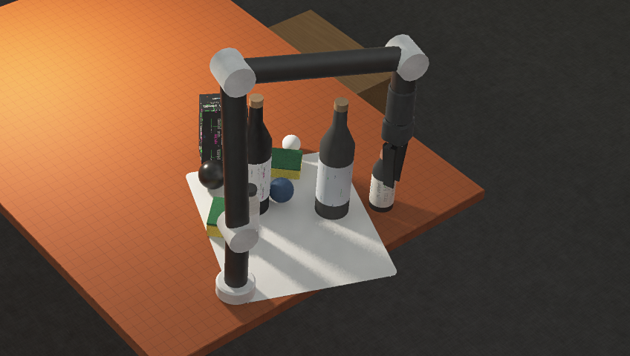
Prompt: Not the length, the width: how wide is the bottle at [335, 166]?
a. 0.03 m b. 0.04 m c. 0.07 m
Response: c.

Prompt: Would the ball at [281, 190] make it through a 0.02 m-wide passage?
a. Yes b. No
Response: b.

